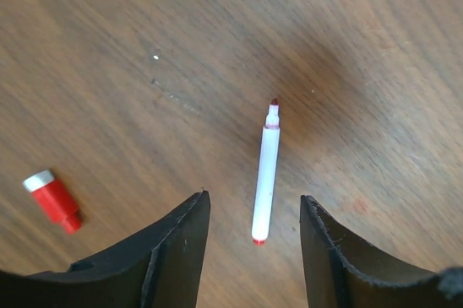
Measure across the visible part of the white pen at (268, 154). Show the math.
True size ≈ 8.5 cm
Opposite edges: (258, 244), (275, 99)
Size in the image = √((275 - 258)² + (244 - 99)²) = 146 px
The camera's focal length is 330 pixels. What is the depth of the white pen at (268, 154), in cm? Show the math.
Depth = focal length × true size / size in the image = 330 × 8.5 / 146 = 19.2 cm
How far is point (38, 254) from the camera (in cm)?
22.5
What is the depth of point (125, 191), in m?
0.202
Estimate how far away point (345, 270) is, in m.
0.070
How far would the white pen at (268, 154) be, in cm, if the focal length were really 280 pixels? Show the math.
Depth = focal length × true size / size in the image = 280 × 8.5 / 146 = 16.3 cm
